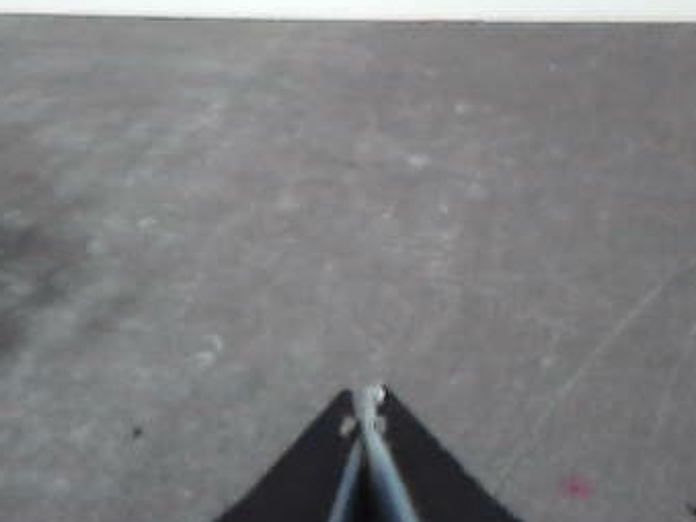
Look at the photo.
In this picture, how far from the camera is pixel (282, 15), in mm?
Roughly 798 millimeters
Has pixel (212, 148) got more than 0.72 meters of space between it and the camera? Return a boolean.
False
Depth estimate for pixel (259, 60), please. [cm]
Roughly 70.3 centimeters
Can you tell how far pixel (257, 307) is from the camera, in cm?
Roughly 41.5 centimeters
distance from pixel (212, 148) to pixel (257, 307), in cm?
Roughly 18.0 centimeters
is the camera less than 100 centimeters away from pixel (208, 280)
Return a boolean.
True
